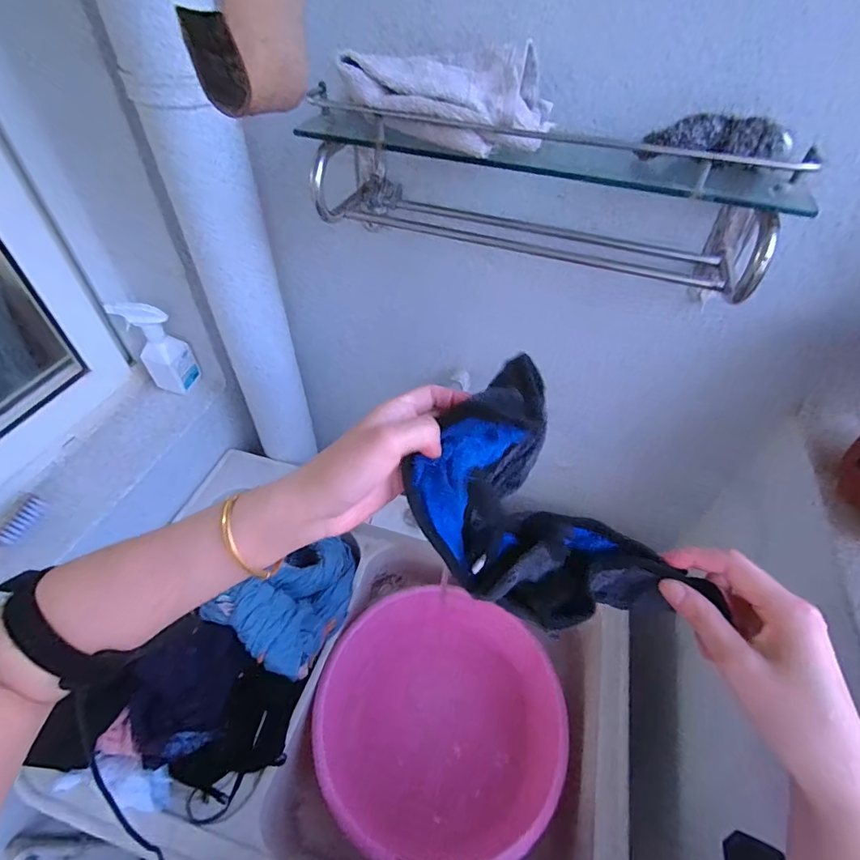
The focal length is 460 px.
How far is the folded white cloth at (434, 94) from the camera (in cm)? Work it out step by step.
Edges: (346, 95), (539, 85)
Physical size ≈ 19.2 cm
Apparent size = √((539 - 346)² + (95 - 85)²) = 193 px
Depth = focal length · physical size / apparent size = 460 · 19.2 / 193 = 45.8 cm
